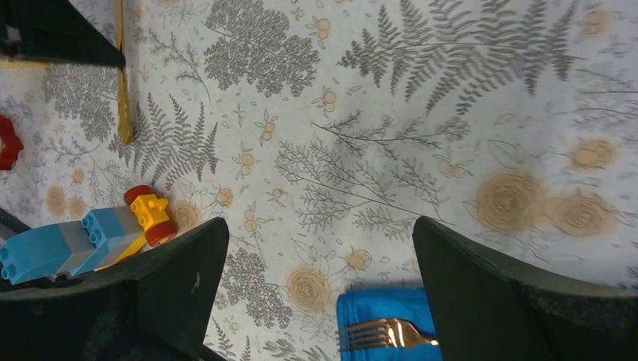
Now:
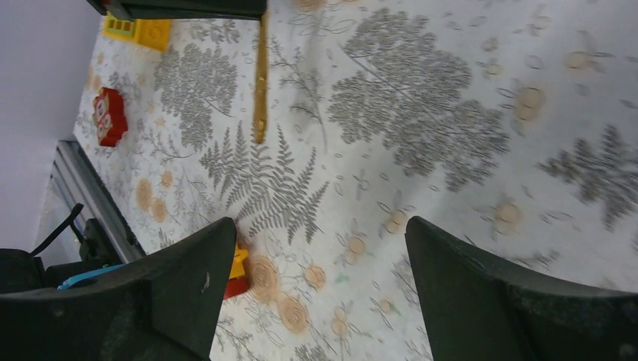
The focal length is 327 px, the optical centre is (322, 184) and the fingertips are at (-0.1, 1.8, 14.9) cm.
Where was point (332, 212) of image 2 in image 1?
[225, 142]
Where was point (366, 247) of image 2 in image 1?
[254, 157]
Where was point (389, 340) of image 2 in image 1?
[285, 215]
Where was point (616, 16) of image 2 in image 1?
out of view
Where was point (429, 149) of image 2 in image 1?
[276, 75]
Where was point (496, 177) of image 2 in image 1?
[318, 78]
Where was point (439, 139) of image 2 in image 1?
[280, 66]
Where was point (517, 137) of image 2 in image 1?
[322, 50]
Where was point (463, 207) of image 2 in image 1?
[305, 104]
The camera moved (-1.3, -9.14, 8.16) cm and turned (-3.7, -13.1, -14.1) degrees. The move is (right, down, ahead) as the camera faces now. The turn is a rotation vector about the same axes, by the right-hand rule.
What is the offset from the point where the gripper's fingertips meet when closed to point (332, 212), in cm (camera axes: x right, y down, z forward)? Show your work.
Same point in image 1: (225, 142)
Lens distortion: small
Without the rotation = (225, 142) rotated by (3.7, 13.1, 14.1) degrees = (316, 109)
Shift in y = 109 − 212 = -103 px
Pixels from centre = 109 − 184 = -75 px
Depth = (focal length × move down − pixels from centre × move ahead) ÷ shift = (327 × (-9.14) − (-75) × 8.16) ÷ (-103) = (-2988.78 − (-612)) ÷ (-103) = -2376.78 ÷ (-103) = 23.1 cm
Right of the camera = (x − centre x) × depth ÷ focal length = (332 − 322) × 23.1 ÷ 327 = 0.7 cm
Down from the camera = (y − centre y) × depth ÷ focal length = (212 − 184) × 23.1 ÷ 327 = 2.0 cm
Offset = (right, down, depth) − fingertips = (0.7, 2.0, 23.1) − (-0.1, 1.8, 14.9) = (0.8, 0.2, 8.2) cm
Would closing now pinch that exact spot? no
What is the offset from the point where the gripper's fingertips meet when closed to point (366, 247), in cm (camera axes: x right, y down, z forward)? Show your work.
Same point in image 1: (254, 157)
Lens distortion: small
Without the rotation = (254, 157) rotated by (3.7, 13.1, 14.1) degrees = (340, 130)
Shift in y = 130 − 247 = -117 px
Pixels from centre = 130 − 184 = -54 px
Depth = (focal length × move down − pixels from centre × move ahead) ÷ shift = (327 × (-9.14) − (-54) × 8.16) ÷ (-117) = (-2988.78 − (-440.64)) ÷ (-117) = -2548.14 ÷ (-117) = 21.8 cm
Right of the camera = (x − centre x) × depth ÷ focal length = (366 − 322) × 21.8 ÷ 327 = 2.9 cm
Down from the camera = (y − centre y) × depth ÷ focal length = (247 − 184) × 21.8 ÷ 327 = 4.2 cm
Offset = (right, down, depth) − fingertips = (2.9, 4.2, 21.8) − (-0.1, 1.8, 14.9) = (3.0, 2.4, 6.9) cm
Would closing now pinch that exact spot? no
